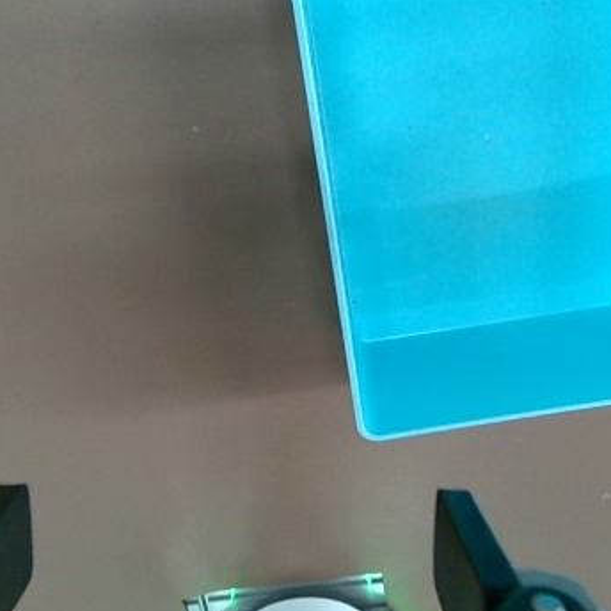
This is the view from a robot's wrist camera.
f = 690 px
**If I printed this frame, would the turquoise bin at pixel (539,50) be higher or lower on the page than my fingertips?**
higher

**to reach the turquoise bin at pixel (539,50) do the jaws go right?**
yes

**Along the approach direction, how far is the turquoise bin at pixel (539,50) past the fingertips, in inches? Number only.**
12

